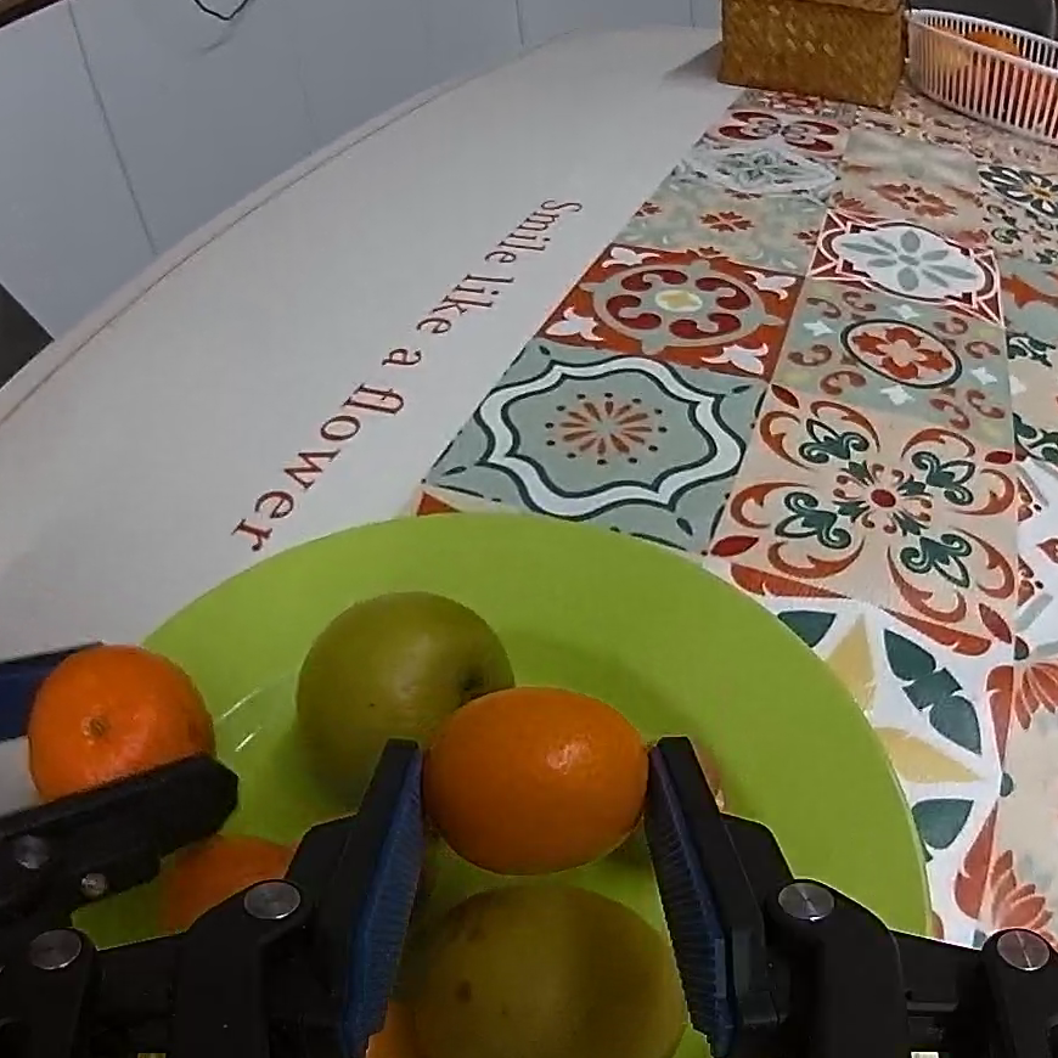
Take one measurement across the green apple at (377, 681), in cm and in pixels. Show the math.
True size ≈ 4.6 cm
Edge pixels: (302, 735), (476, 613)
Size in pixels = √((476 - 302)² + (735 - 613)²) = 213 px
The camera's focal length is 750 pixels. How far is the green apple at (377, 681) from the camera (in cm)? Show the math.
Distance from the camera = focal length · true size / size in pixels = 750 · 4.6 / 213 = 16.2 cm
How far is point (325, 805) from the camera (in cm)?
17.5
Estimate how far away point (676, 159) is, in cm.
42.8
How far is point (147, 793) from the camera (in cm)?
11.5
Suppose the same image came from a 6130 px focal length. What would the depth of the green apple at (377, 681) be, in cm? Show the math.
Distance from the camera = focal length · true size / size in pixels = 6130 · 4.6 / 213 = 132.4 cm
